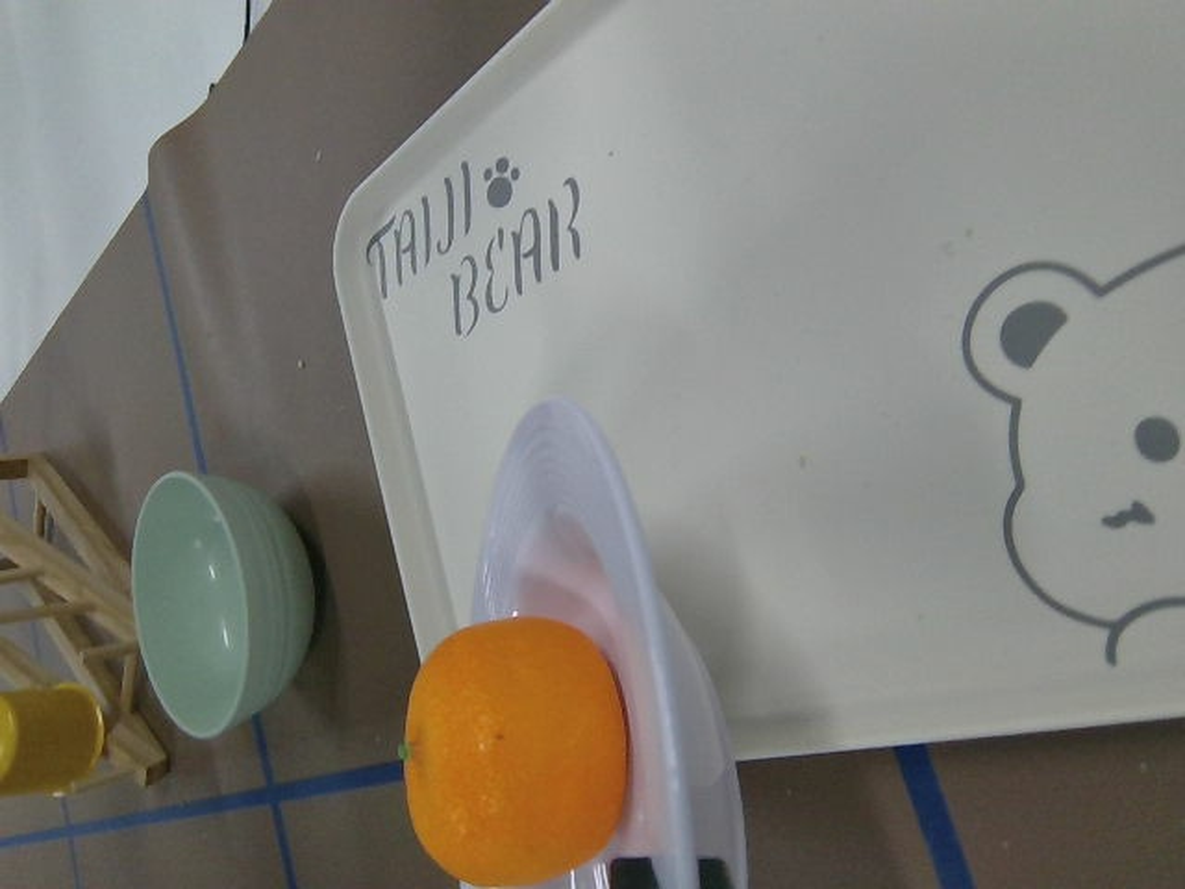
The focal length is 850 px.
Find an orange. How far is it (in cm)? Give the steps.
Location: (515, 745)
Edge pixels: (402, 751), (626, 751)
Size in pixels = 626 − 402 = 224 px
Real size ≈ 5.4 cm
Depth = focal length × real size ÷ size in pixels = 850 × 5.4 ÷ 224 = 20.5 cm
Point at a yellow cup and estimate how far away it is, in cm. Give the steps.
Location: (50, 726)
Edge pixels: (51, 688), (51, 791)
Size in pixels = 791 − 688 = 103 px
Real size ≈ 6.9 cm
Depth = focal length × real size ÷ size in pixels = 850 × 6.9 ÷ 103 = 56.9 cm
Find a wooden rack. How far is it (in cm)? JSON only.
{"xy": [76, 591], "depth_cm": 59.5}
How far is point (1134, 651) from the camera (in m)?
0.209
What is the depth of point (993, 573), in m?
0.230
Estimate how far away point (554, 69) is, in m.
0.327
